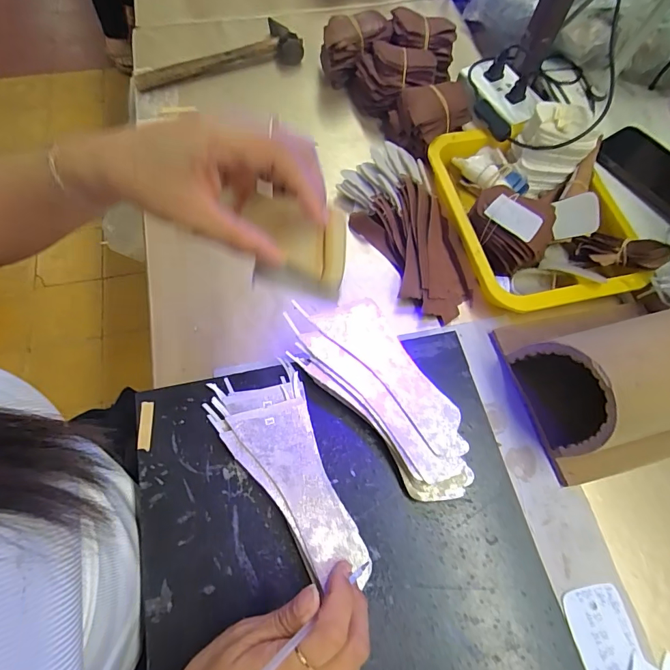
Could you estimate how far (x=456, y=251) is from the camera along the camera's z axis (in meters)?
0.504

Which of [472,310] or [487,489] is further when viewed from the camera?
[472,310]

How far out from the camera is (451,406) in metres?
0.359

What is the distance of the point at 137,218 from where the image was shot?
711 millimetres

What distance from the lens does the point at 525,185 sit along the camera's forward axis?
504 mm

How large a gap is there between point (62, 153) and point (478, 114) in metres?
0.486

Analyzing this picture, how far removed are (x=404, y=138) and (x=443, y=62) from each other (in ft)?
0.494

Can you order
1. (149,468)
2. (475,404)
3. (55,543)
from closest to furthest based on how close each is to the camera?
(55,543), (149,468), (475,404)

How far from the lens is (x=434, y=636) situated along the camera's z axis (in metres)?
0.307

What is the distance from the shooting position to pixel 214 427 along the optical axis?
35.7 cm

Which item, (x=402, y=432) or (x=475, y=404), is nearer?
(x=402, y=432)

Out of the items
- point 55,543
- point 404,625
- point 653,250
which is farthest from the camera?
point 653,250

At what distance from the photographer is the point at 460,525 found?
1.120 ft

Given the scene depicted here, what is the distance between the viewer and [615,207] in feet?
1.686

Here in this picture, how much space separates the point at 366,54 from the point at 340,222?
475 mm

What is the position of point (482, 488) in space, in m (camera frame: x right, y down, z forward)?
(0.124, 0.129, 0.354)

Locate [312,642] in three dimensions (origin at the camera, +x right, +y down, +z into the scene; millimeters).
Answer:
(-12, 169, 230)

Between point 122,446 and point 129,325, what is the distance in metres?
0.896

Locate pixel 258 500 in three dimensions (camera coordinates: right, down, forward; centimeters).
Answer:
(-6.3, 13.5, 34.3)

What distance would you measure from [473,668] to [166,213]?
1.218 ft

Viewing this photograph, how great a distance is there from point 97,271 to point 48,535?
128.1 cm

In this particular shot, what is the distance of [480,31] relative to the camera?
0.649 metres

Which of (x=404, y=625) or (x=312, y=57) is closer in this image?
(x=404, y=625)
